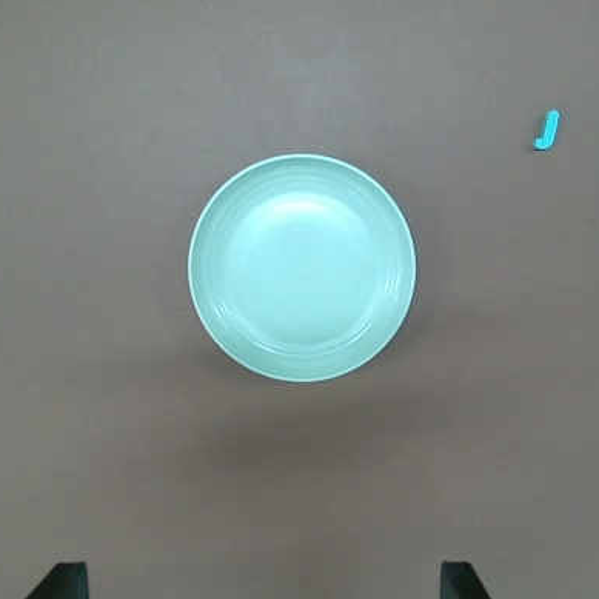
How far ahead of the fingertips, along the gripper's axis, is the pale mint-green round plate at (301, 250)? Approximately 0.380 metres.
Quick one: in the hand's frame, is the pale mint-green round plate at (301, 250) up or down from the tool line, and how far? Target offset 0.117 metres up.
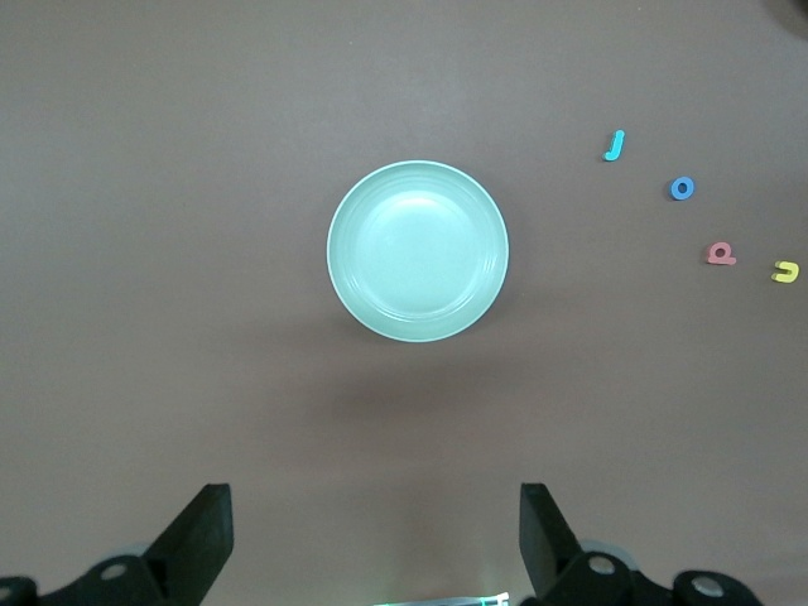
How far ahead of the fingertips, along the gripper's axis, is the pale mint-green round plate at (417, 234)? Approximately 0.393 metres.
Quick one: in the hand's frame, is the pale mint-green round plate at (417, 234) up or down from the tool line, and how far? Target offset 0.111 metres up.
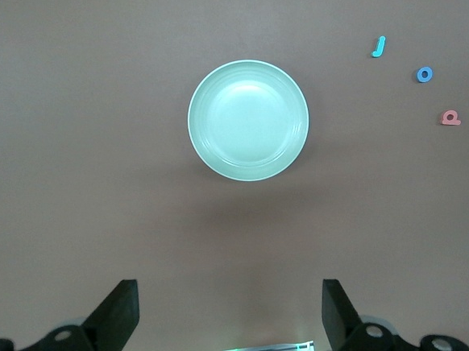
How far ahead of the fingertips, along the gripper's axis, is the pale mint-green round plate at (246, 116)? Approximately 0.373 metres.
Quick one: in the hand's frame, is the pale mint-green round plate at (246, 116) up or down from the tool line, and how far? Target offset 0.116 metres up.
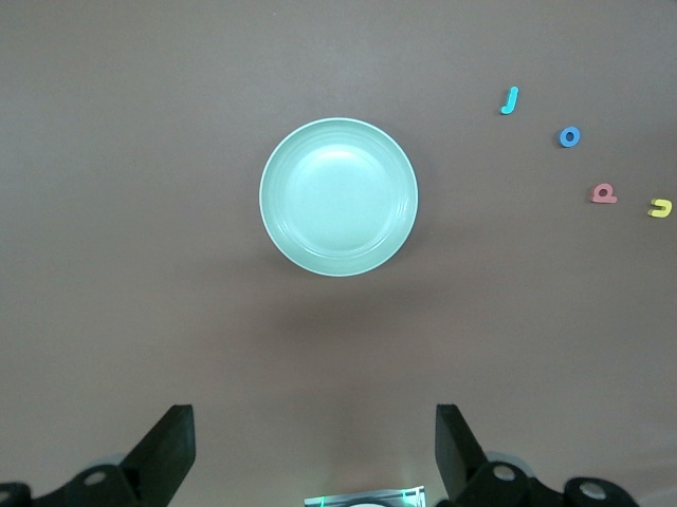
How far ahead of the fingertips, along the gripper's axis, is the pale mint-green round plate at (340, 192)? Approximately 0.374 metres.
Quick one: in the hand's frame, is the pale mint-green round plate at (340, 192) up or down from the tool line, and how far? Target offset 0.114 metres up.
